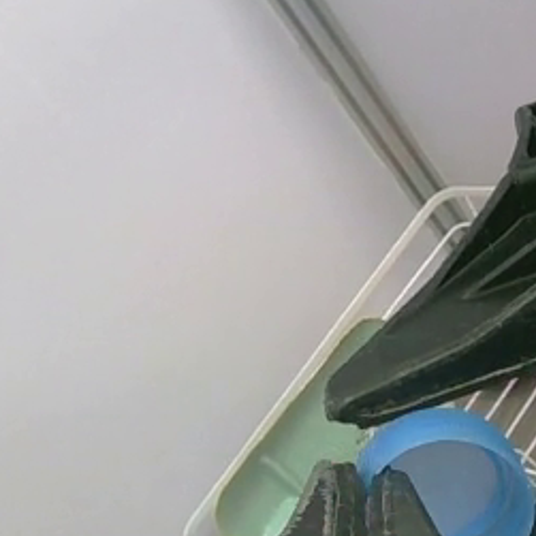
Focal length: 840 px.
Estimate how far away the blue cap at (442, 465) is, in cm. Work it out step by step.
Real size ≈ 3.3 cm
Edges: (390, 424), (530, 533)
Apparent size = √((530 - 390)² + (533 - 424)²) = 177 px
Distance from the camera = focal length × real size / apparent size = 840 × 3.3 / 177 = 15.7 cm
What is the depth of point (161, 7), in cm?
68.6
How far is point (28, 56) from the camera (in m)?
0.61
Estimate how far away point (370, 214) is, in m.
0.86
